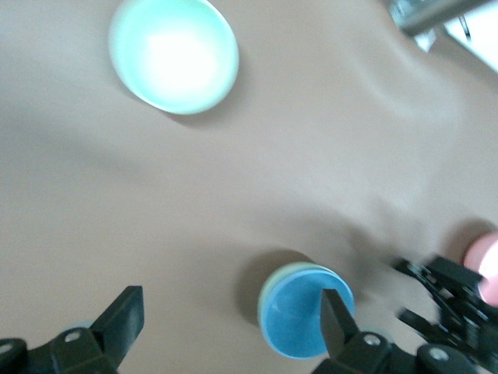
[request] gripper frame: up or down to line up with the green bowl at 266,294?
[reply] down
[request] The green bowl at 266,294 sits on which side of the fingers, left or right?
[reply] right
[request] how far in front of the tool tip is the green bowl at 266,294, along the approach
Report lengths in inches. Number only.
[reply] 9.0
